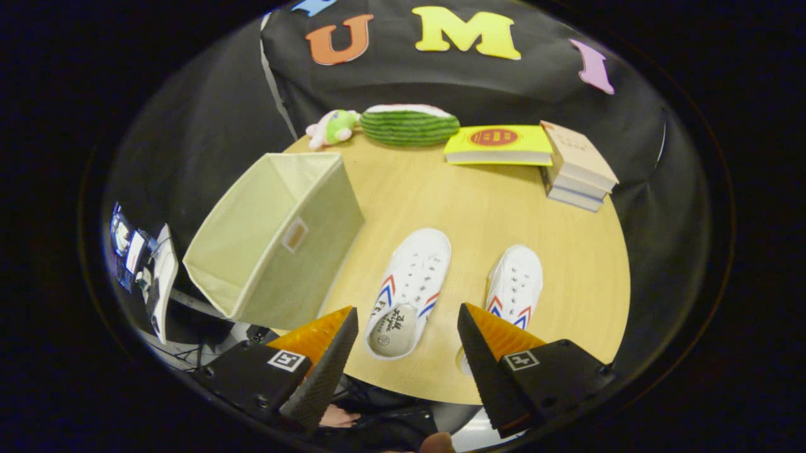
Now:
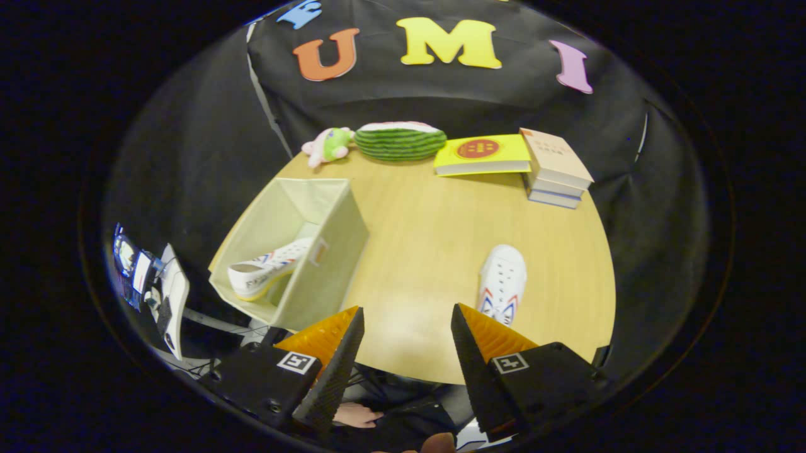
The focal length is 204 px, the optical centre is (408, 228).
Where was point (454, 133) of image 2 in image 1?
[468, 121]
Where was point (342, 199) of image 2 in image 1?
[329, 174]
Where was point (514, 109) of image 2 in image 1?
[533, 101]
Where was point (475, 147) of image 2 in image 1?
[490, 135]
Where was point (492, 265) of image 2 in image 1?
[504, 267]
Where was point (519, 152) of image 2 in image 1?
[540, 144]
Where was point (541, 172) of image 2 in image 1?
[564, 167]
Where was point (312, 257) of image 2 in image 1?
[284, 238]
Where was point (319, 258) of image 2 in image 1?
[295, 241]
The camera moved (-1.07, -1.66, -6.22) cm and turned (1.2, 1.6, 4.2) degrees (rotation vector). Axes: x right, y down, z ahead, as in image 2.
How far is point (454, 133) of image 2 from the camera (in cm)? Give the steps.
In image 1: (468, 121)
Lens distortion: too large to triangulate
Depth ≈ 70.6 cm
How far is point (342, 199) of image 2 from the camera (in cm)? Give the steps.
In image 1: (329, 174)
Lens distortion: too large to triangulate
Depth ≈ 31.3 cm
